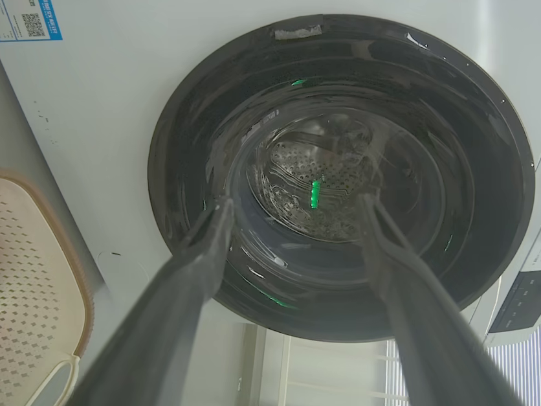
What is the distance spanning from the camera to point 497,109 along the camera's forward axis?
28.7 cm

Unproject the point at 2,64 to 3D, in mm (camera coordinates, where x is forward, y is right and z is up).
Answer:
(460, -383, 198)

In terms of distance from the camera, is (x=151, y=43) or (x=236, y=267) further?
(x=236, y=267)

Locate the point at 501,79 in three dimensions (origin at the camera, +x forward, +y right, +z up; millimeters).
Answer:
(297, 239, 127)

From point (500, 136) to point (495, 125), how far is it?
0.050 feet

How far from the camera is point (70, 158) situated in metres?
0.517

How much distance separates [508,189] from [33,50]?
62.5 cm

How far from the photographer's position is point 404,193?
0.430 meters

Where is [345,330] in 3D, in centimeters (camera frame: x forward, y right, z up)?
(49.8, 11.8, -20.0)

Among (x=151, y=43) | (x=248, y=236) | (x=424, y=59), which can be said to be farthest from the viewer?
(x=248, y=236)

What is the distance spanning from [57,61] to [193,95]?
211mm

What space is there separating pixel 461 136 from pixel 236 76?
0.252m

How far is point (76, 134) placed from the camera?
0.488 m

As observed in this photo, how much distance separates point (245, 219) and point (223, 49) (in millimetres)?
243

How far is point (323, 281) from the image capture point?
527 millimetres

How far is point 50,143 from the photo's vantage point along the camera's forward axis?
1.685 ft

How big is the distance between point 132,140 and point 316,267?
344mm

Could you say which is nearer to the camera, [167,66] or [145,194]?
[167,66]

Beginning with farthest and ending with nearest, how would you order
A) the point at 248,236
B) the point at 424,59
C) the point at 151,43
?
the point at 248,236, the point at 151,43, the point at 424,59

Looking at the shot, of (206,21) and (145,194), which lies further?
(145,194)

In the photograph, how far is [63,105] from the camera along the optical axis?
466 millimetres

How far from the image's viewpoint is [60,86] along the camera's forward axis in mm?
450

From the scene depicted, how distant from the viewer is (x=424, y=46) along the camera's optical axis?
285 mm
